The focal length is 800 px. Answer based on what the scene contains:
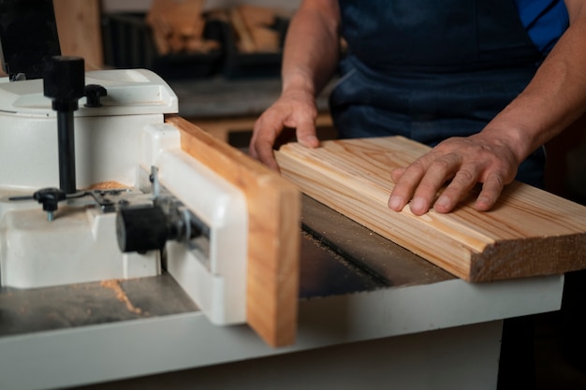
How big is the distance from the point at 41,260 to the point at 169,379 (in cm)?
20

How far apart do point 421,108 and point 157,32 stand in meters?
1.49

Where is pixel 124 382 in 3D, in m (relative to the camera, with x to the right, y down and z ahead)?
(-0.20, 0.22, 0.93)

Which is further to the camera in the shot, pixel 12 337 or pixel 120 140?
pixel 120 140

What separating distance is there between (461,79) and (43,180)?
0.89m

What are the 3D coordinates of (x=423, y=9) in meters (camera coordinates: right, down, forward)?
(0.26, -0.37, 1.58)

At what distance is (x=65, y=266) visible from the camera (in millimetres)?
932

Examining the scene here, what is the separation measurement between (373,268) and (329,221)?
214mm

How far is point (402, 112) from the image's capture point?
167cm

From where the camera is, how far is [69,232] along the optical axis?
932 mm

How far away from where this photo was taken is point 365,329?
36.2 inches

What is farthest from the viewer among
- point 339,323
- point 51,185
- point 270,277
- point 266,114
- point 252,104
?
point 252,104

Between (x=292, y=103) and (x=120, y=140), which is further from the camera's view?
(x=292, y=103)

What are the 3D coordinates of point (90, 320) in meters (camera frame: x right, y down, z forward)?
(-0.21, 0.13, 0.84)

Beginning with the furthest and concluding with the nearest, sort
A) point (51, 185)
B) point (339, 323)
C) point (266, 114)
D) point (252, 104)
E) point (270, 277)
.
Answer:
point (252, 104), point (266, 114), point (51, 185), point (339, 323), point (270, 277)

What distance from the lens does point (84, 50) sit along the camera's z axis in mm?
2926

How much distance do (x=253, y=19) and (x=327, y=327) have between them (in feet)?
7.40

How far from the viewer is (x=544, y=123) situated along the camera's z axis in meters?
1.25

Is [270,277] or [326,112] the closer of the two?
[270,277]

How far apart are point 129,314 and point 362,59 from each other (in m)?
1.04

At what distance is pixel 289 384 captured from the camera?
1002 mm

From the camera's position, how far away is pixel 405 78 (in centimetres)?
167

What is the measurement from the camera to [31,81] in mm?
1110
